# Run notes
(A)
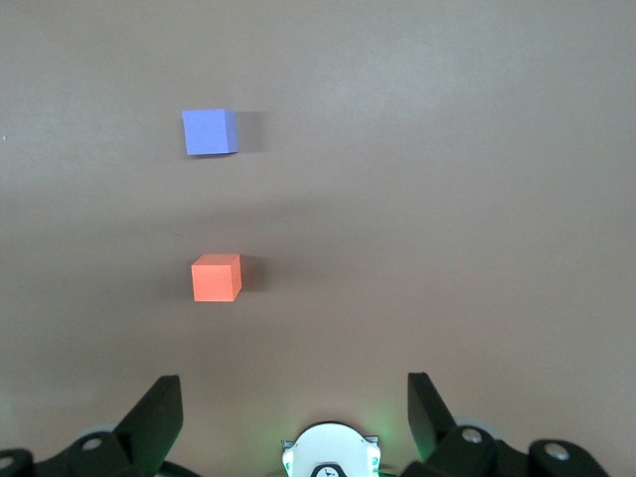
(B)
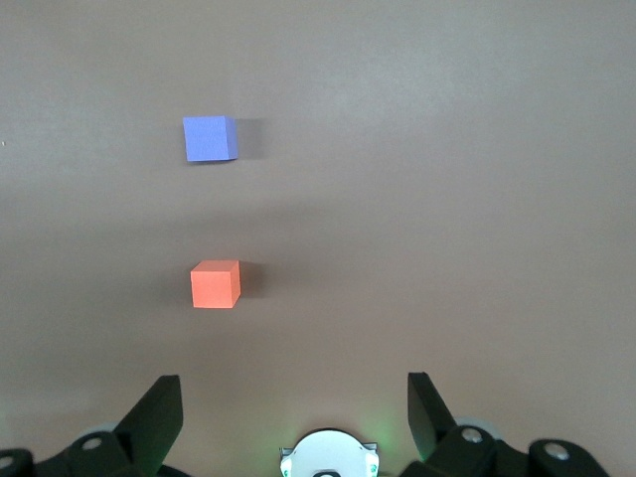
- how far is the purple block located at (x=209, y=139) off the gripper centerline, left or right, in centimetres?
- Maybe 14.1 centimeters left.
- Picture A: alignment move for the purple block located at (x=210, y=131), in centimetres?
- Move 13.9 centimeters left and 16.6 centimeters up to align with the purple block located at (x=210, y=131).
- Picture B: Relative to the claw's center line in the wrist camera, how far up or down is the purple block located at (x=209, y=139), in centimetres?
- Should be 15.6 centimeters up.
